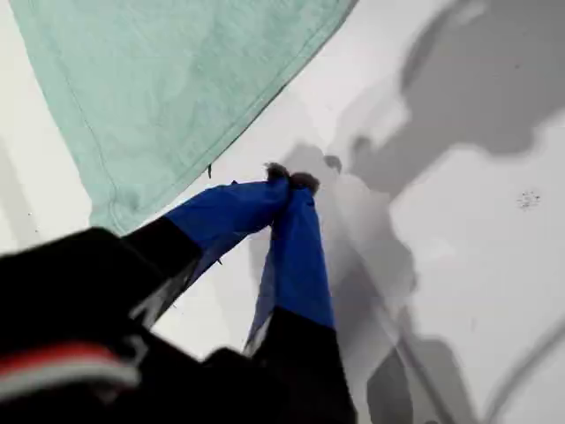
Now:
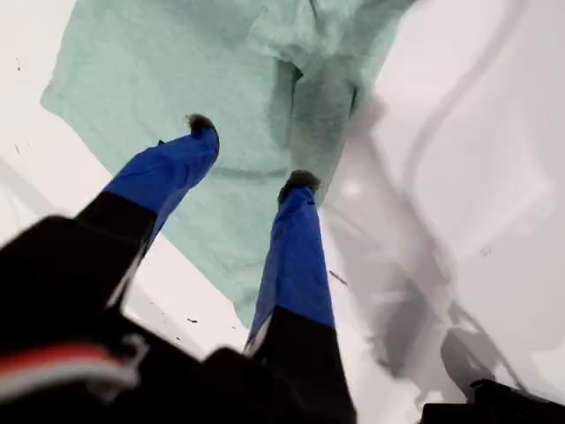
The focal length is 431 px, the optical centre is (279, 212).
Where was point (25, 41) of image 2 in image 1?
out of view
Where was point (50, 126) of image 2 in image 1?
out of view
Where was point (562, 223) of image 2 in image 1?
out of view
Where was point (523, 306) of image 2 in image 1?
[519, 342]
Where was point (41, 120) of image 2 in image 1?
out of view
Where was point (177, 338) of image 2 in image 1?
hidden
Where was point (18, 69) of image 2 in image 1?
out of view
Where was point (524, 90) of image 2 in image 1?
out of view
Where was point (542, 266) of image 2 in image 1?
out of view
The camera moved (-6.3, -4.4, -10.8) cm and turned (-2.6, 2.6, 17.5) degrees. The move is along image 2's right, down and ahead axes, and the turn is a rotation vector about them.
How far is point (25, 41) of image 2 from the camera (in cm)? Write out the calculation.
Same point in image 1: out of view, so can't triangulate
Depth ~ 35.8 cm
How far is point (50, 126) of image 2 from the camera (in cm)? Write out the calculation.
Same point in image 1: out of view, so can't triangulate
Depth ~ 37.8 cm
